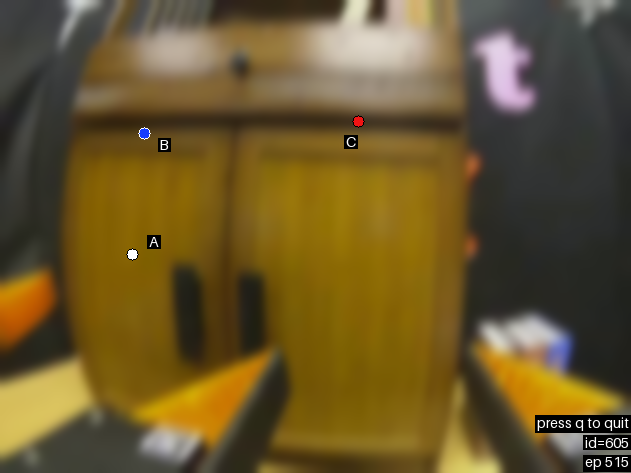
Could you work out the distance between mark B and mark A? roughly 18.1 cm
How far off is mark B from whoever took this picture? roughly 42.9 cm
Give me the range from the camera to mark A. roughly 44.5 cm
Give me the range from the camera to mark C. roughly 40.0 cm
